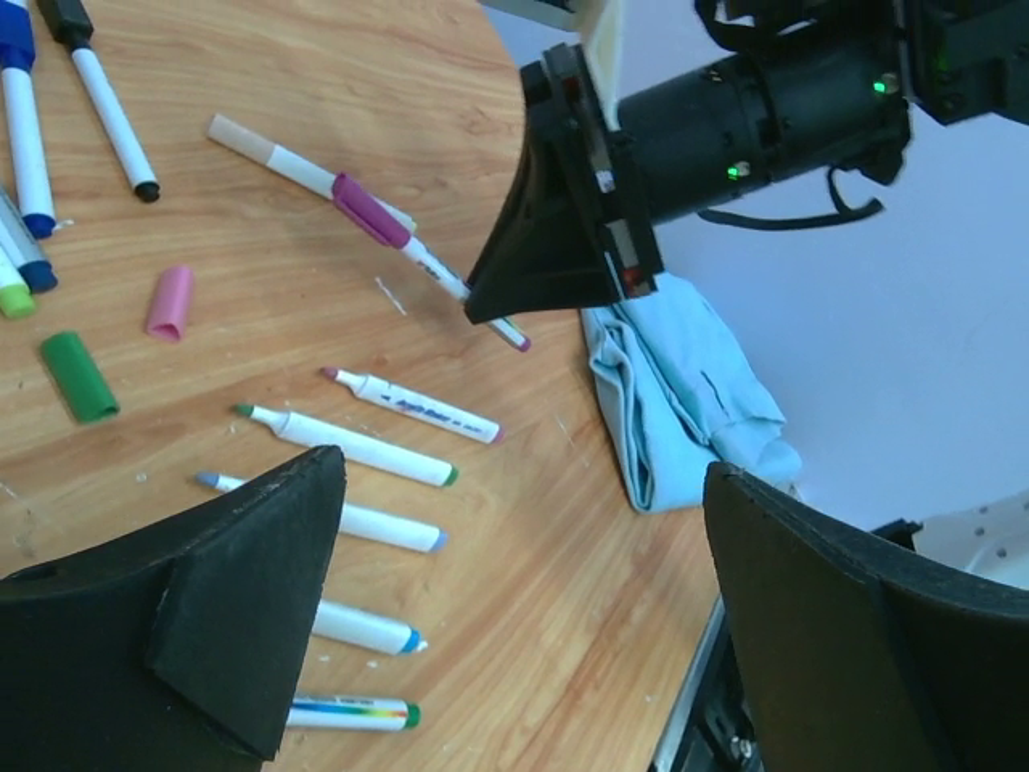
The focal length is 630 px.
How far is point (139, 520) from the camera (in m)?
0.209
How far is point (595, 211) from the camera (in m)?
0.262
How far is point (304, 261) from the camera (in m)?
0.318
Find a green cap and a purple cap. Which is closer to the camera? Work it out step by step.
Green cap: at (90, 401), depth ≈ 20.7 cm
Purple cap: at (351, 200), depth ≈ 34.5 cm
Depths: 20.7 < 34.5
Closer to the camera: green cap
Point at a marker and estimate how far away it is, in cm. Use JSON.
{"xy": [301, 430], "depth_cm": 26.2}
